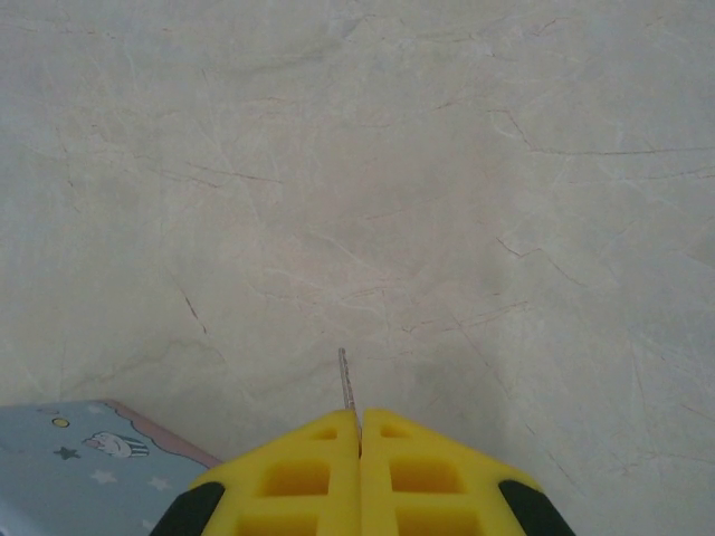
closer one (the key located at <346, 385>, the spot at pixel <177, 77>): the key located at <346, 385>
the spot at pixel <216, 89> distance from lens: 195mm
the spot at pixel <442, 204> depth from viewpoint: 161mm
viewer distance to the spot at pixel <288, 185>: 176mm
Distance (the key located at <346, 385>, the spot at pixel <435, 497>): 94mm
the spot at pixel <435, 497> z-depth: 61mm
